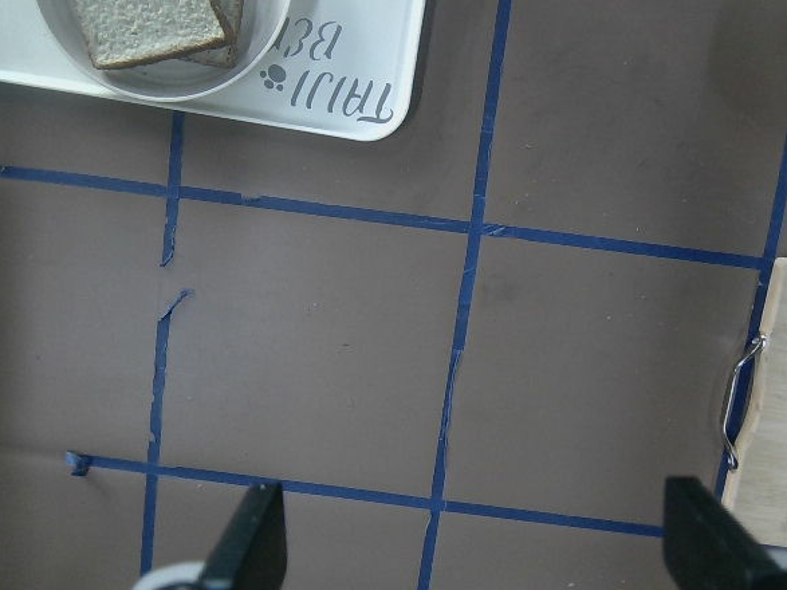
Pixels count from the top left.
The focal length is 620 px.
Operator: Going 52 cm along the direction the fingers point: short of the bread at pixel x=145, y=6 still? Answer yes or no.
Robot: No.
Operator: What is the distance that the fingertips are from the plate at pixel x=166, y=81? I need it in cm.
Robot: Around 44.0 cm.
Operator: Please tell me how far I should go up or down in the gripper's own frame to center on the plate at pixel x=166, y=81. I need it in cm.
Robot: Up: 16.7 cm.
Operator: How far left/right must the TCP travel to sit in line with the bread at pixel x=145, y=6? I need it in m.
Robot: Left: 0.213 m.
